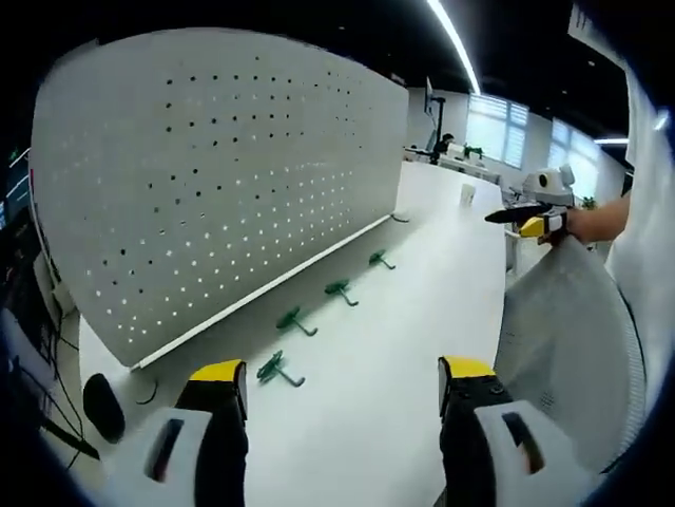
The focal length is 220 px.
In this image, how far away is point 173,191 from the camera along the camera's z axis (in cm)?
17.4

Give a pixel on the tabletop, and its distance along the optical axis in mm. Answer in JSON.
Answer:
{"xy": [422, 275], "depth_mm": 402}

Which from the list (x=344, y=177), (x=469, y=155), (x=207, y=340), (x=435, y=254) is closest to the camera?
(x=207, y=340)

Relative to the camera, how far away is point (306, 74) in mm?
228

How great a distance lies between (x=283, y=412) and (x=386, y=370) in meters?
0.128

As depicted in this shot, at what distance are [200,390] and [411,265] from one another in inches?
16.19

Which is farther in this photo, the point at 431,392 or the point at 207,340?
the point at 207,340

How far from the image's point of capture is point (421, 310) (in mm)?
324

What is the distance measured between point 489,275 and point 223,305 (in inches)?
20.15

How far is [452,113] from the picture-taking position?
4324 millimetres

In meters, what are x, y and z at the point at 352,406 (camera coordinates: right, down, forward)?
(0.013, 0.157, 0.199)

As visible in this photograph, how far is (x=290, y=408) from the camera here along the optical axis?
0.629 feet

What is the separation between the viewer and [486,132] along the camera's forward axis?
4102 millimetres

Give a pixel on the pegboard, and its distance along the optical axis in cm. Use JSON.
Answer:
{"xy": [211, 169], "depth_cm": 20.0}

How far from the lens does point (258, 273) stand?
0.318m

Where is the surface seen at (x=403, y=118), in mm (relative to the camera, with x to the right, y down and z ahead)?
(163, -362, 484)

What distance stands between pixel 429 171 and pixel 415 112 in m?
4.317

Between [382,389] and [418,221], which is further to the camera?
[418,221]

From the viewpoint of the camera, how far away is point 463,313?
0.318 meters
